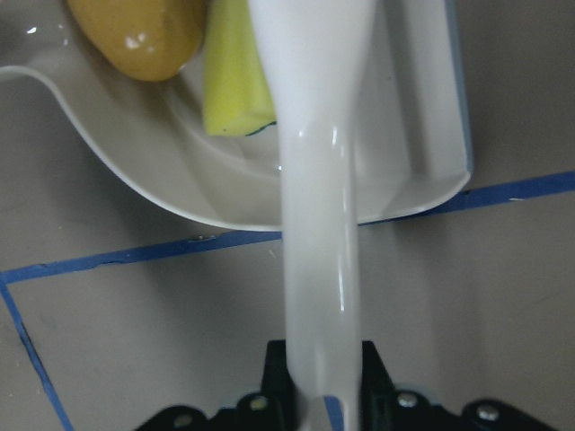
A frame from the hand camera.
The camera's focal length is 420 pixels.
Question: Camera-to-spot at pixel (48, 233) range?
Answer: Roughly 292 millimetres

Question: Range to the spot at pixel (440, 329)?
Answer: Roughly 241 millimetres

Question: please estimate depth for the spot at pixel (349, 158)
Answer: Roughly 129 millimetres

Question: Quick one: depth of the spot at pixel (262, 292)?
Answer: Roughly 263 millimetres

